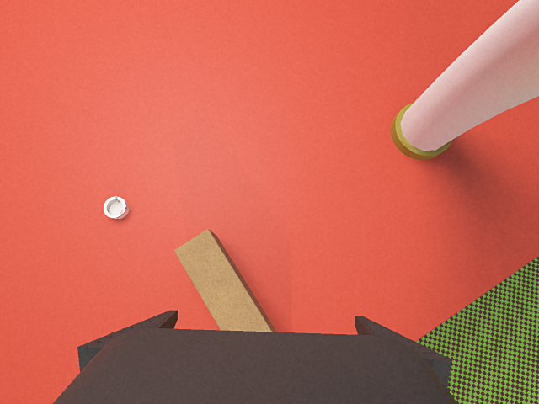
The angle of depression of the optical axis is 77 deg.
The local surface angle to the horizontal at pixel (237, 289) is 0 deg.
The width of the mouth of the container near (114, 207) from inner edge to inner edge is 2.3cm.
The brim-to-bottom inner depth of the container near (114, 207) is 1.0cm.
